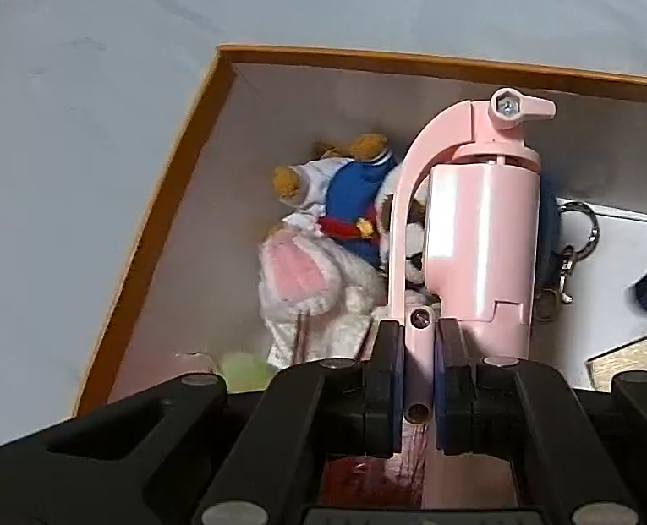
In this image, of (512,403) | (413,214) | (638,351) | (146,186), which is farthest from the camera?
(146,186)

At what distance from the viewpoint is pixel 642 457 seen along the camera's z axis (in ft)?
0.26

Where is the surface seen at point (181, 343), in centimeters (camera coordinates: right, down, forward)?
(-5.5, 3.1, 23.9)

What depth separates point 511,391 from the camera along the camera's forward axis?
0.337 ft

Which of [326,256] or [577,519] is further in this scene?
[326,256]

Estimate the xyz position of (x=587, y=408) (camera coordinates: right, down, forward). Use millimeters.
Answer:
(39, 23, 89)

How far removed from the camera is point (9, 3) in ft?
2.26

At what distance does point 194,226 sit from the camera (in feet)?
0.77

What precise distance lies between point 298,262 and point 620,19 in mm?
204

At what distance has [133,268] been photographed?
0.713 feet

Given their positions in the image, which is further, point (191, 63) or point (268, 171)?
point (191, 63)

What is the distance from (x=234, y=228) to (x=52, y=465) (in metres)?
0.18

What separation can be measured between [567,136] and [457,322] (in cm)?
10.2

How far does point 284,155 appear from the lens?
0.854ft

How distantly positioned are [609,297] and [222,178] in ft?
0.53

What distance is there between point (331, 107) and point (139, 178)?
20.4 centimetres

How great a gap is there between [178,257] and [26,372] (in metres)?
0.24

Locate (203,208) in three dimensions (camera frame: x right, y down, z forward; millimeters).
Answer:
(-45, -20, 236)

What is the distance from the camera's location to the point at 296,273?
0.23 meters

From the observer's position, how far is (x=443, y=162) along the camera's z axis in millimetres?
169

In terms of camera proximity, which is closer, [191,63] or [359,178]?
[359,178]

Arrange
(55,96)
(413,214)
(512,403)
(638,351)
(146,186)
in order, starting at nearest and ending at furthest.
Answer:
(512,403) → (413,214) → (638,351) → (146,186) → (55,96)

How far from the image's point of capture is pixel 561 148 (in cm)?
21.5
